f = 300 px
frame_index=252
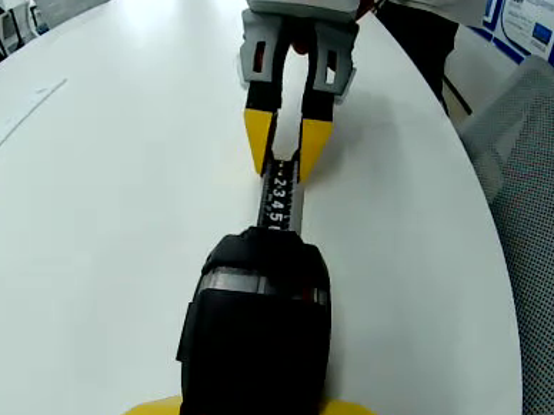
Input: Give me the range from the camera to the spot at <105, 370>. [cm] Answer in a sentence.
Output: In camera coordinates, the spot at <105, 370> has a depth of 13.8 cm.
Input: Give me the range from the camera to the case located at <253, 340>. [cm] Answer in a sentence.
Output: The range from the camera to the case located at <253, 340> is 8.3 cm.
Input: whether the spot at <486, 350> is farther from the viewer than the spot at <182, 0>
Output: no
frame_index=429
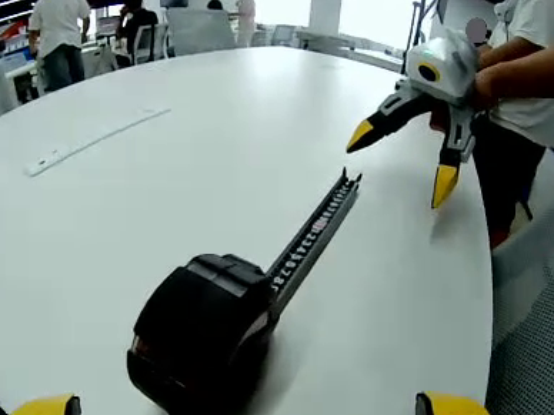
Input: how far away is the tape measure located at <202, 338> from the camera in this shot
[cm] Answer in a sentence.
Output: The tape measure located at <202, 338> lies at roughly 11.1 cm from the camera.
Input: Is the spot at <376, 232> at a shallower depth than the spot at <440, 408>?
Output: no
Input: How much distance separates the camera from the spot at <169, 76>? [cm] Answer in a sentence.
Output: In this image, the depth of the spot at <169, 76> is roughly 80.7 cm.
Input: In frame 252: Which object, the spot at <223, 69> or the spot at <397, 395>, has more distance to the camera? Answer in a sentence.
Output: Of the spot at <223, 69> and the spot at <397, 395>, the more distant from the viewpoint is the spot at <223, 69>.
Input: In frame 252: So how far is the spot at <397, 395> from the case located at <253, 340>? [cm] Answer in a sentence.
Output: The estimated distance from the case located at <253, 340> to the spot at <397, 395> is 11.0 cm.
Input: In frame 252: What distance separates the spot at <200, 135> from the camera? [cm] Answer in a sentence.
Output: From the look of it, the spot at <200, 135> is 26.9 cm from the camera.
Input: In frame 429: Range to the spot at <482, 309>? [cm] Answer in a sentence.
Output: In camera coordinates, the spot at <482, 309> has a depth of 21.6 cm.
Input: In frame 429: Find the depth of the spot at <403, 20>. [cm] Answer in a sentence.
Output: Relative to the camera, the spot at <403, 20> sits at a depth of 366.9 cm.
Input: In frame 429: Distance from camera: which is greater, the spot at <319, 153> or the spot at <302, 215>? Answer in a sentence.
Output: Measured from the camera, the farther of the spot at <319, 153> and the spot at <302, 215> is the spot at <319, 153>.
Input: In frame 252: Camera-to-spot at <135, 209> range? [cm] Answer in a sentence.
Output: The picture puts the spot at <135, 209> at a depth of 21.4 cm.
